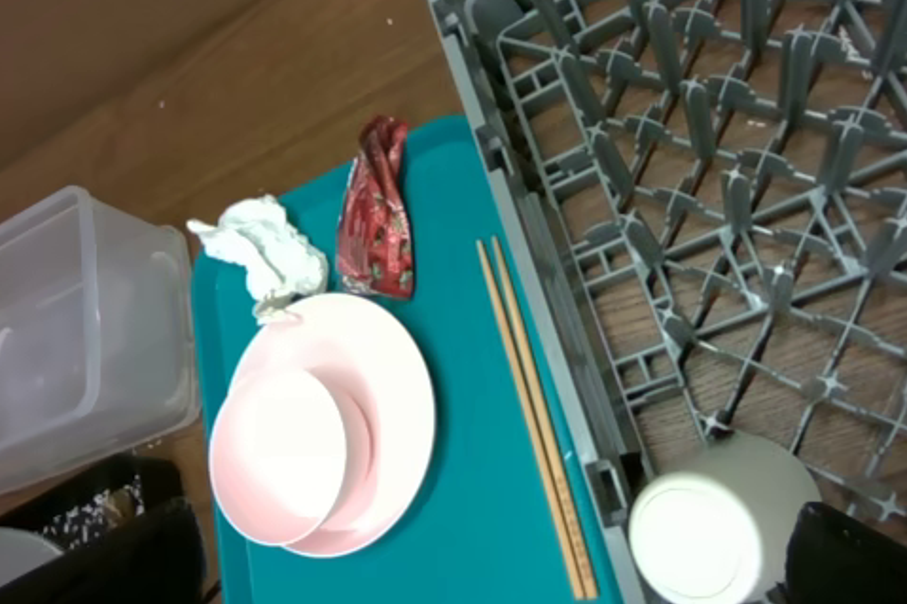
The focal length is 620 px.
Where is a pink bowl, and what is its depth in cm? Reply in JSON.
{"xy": [290, 457], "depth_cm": 45.5}
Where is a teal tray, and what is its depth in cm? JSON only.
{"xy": [453, 587], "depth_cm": 40.1}
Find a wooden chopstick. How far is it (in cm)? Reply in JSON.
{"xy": [491, 286], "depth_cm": 42.5}
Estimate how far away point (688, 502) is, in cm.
24.5
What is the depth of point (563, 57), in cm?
33.6
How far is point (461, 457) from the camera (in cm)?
41.5
